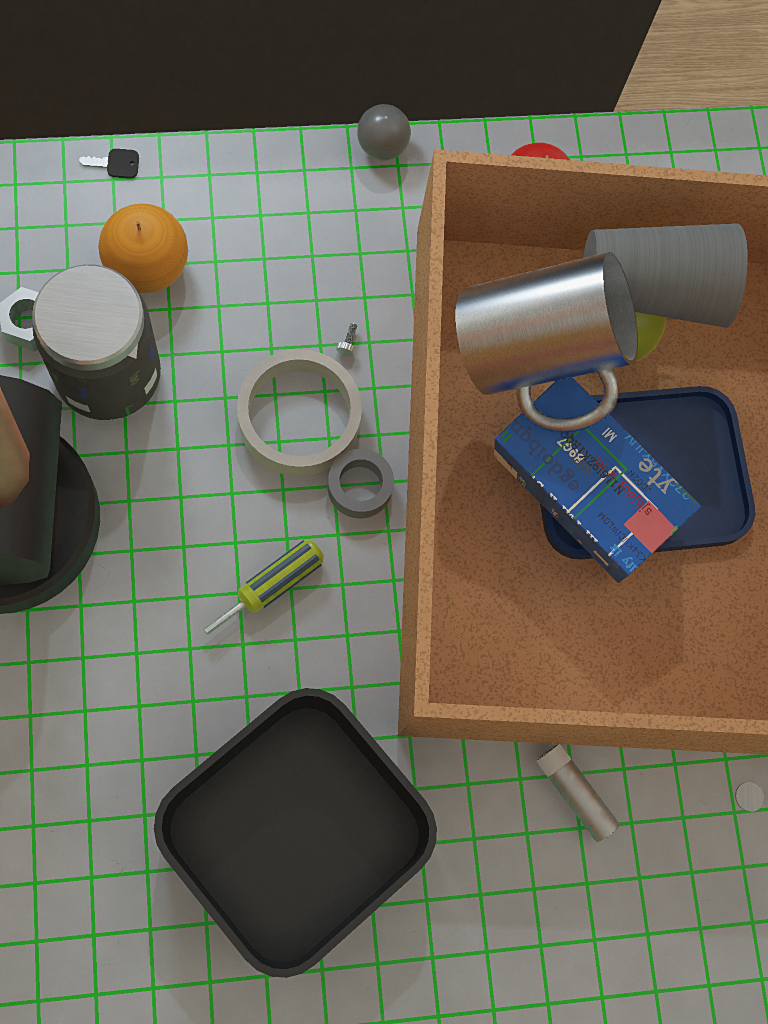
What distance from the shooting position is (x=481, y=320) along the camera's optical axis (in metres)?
0.865

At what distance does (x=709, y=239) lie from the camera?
89.6 cm

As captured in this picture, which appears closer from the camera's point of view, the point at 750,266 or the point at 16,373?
the point at 16,373

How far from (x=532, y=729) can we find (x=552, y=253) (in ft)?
1.296

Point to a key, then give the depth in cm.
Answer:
[116, 163], 103.3 cm

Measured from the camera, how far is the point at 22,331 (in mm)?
971

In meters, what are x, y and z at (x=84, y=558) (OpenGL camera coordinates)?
(-0.214, -0.033, -0.932)

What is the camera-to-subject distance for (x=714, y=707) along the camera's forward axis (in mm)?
952

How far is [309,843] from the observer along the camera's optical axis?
2.969 feet

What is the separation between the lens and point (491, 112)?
1.700 meters

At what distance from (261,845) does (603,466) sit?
1.156ft

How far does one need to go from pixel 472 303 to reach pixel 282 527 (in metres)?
0.223

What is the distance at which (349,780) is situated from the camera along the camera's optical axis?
0.918 metres

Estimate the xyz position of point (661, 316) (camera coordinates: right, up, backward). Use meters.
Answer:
(0.197, 0.139, -0.928)

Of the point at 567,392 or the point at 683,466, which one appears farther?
the point at 683,466

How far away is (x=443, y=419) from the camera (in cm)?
99.6

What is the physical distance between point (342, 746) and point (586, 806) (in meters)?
0.175

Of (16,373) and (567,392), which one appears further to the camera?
(16,373)
